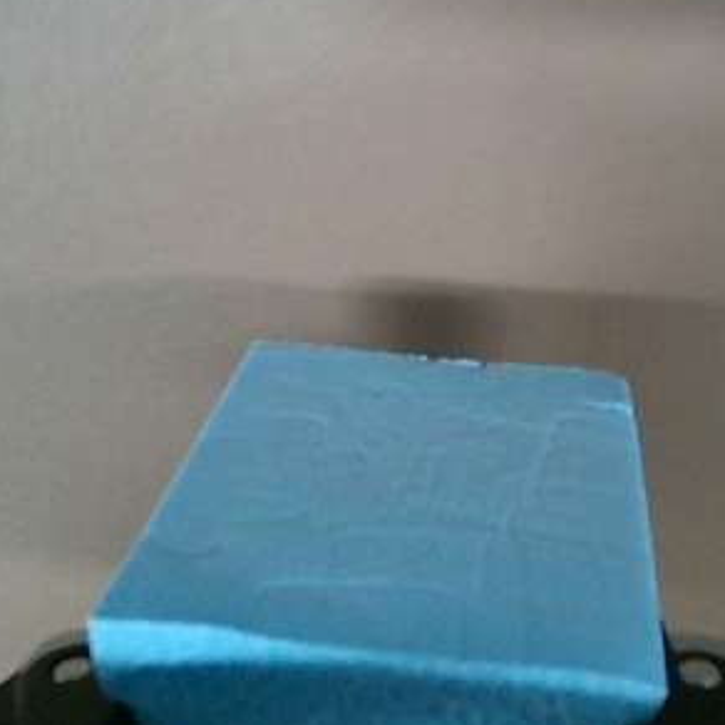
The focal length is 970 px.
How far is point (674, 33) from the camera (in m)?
0.16
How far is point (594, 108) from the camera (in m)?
0.16
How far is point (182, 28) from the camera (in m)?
0.16
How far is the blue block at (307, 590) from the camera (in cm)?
11.0
